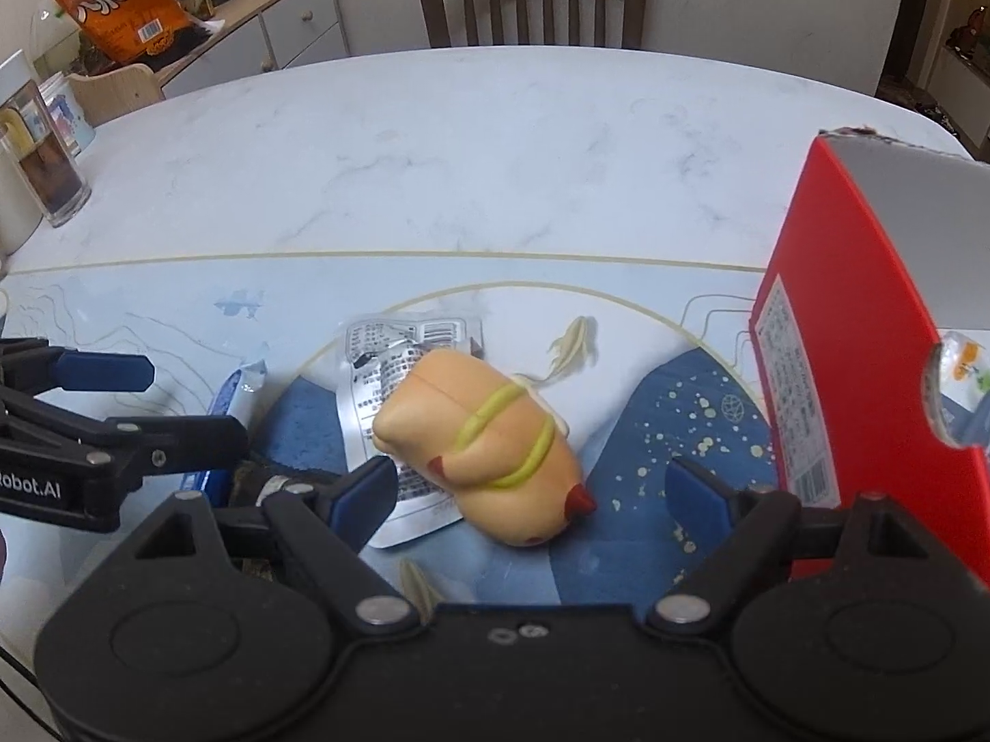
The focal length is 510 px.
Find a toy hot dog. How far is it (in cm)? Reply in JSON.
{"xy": [461, 422], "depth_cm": 14.9}
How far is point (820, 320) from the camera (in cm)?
15.5
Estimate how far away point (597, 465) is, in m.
0.197
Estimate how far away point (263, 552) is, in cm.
7.4
